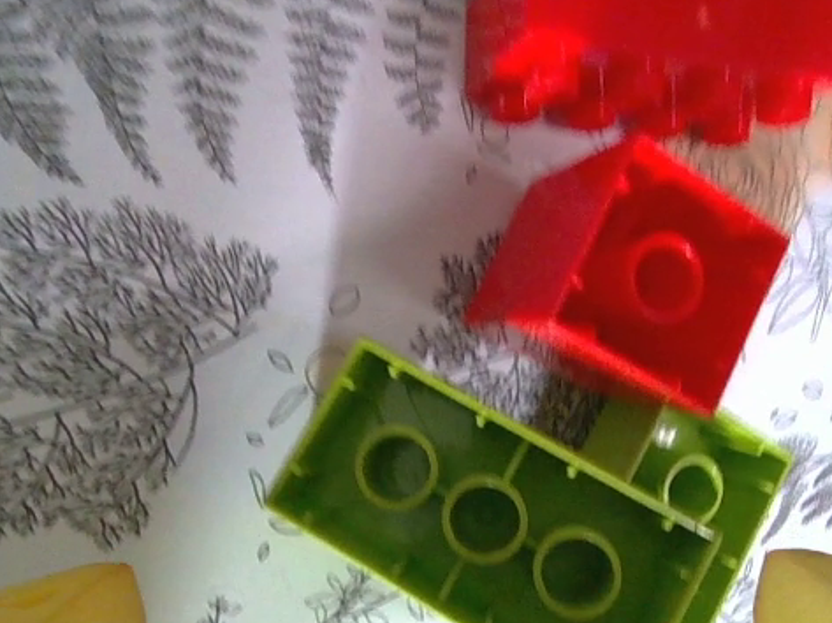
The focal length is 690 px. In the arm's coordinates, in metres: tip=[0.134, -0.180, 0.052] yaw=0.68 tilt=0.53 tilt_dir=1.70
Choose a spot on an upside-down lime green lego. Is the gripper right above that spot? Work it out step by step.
Upside-down lime green lego: pixel (526, 542)
Spot straight below the gripper: (417, 556)
Gap right in the picture: about 0.017 m
Gap up in the picture: about 0.002 m
Picture right, in the arm's axes = (cos(yaw), sin(yaw)) = (cos(0.68), sin(0.68)) = (0.778, 0.629)
Picture up, in the arm's axes = (-sin(yaw), cos(yaw)) = (-0.629, 0.778)
Move = gap right * picture right + gap up * picture up = 0.017 * (0.778, 0.629) + 0.002 * (-0.629, 0.778) = (0.012, 0.012) m
Goal = tip + move = (0.134, -0.180) + (0.012, 0.012) = (0.146, -0.168) m
Length of the move = sqrt(0.012^2 + 0.012^2) = 0.017 m
Lined up (within 0.02 m)? 0.017 < 0.02, so yes
